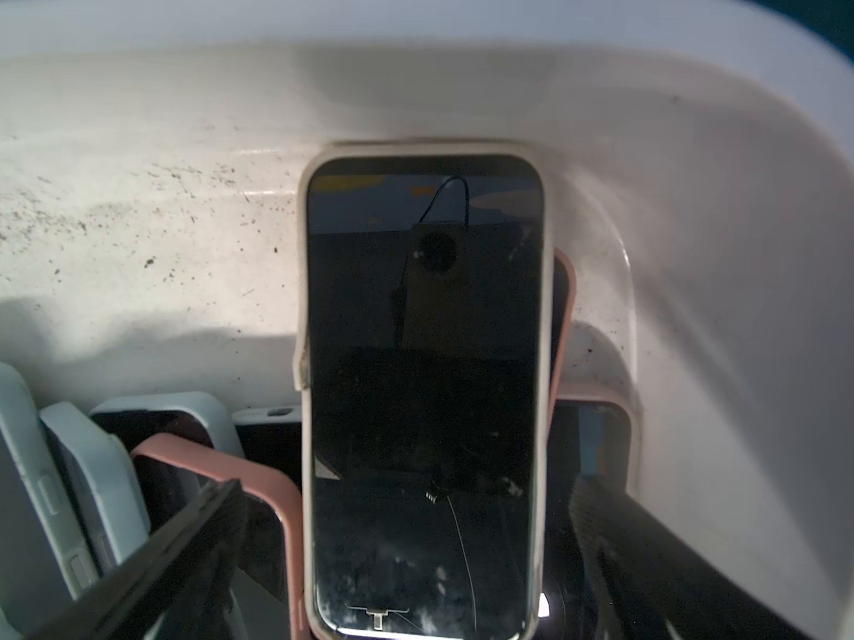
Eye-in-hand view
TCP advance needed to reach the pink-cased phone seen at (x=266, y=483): 24 mm.
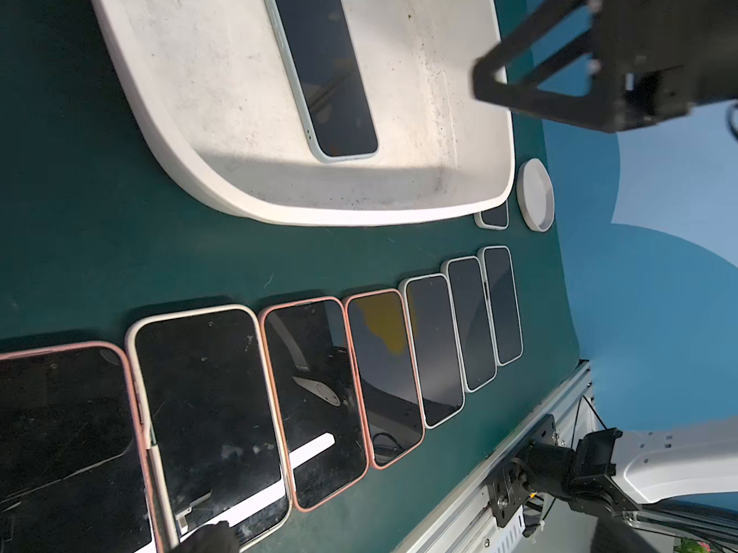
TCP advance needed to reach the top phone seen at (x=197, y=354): 135 mm.
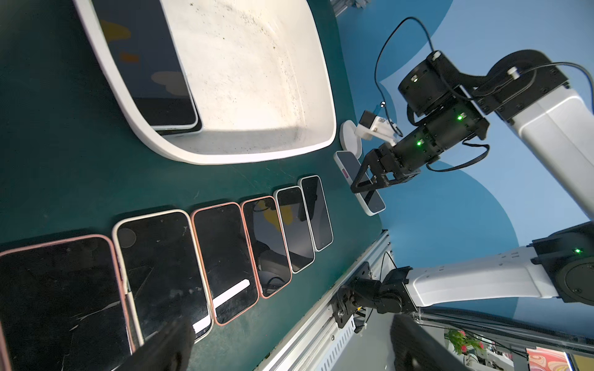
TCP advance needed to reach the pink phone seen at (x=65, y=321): 51 mm.
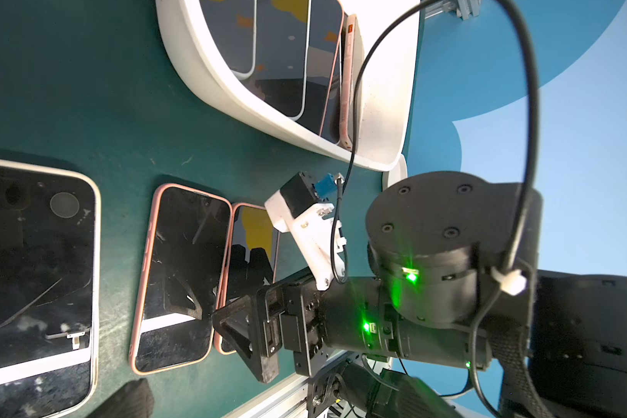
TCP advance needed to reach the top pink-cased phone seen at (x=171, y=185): 141 mm.
